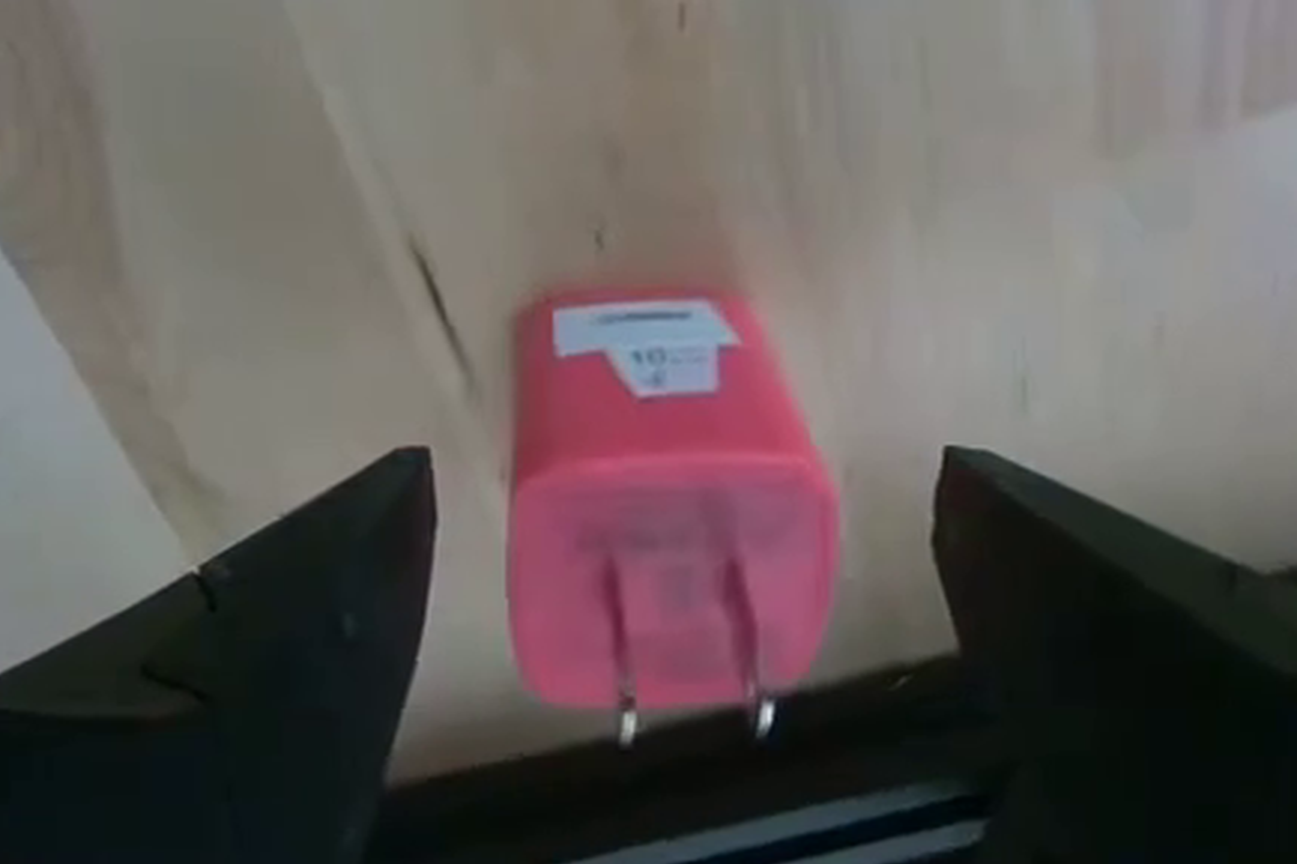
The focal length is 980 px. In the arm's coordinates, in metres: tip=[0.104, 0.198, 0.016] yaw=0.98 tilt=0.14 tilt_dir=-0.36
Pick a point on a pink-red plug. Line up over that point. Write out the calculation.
Pink-red plug: pixel (661, 503)
Going straight down, the gripper lands at: (708, 499)
Gap right in the image ≈ -0.006 m
Gap up in the image ≈ 0.008 m
Image right, in the arm's axes = (cos(yaw), sin(yaw)) = (cos(0.98), sin(0.98)) = (0.557, 0.830)
Image up, in the arm's axes = (-sin(yaw), cos(yaw)) = (-0.830, 0.557)
Move = gap right · image right + gap up · image up = -0.006 · (0.557, 0.830) + 0.008 · (-0.830, 0.557) = (-0.010, -0.001) m
Target = tip + move = (0.104, 0.198) + (-0.010, -0.001) = (0.094, 0.197) m
Distance to move = √((-0.010)² + (-0.001)²) = 0.010 m
Lined up to begin with (within 0.02 m)? 0.010 < 0.02, so yes
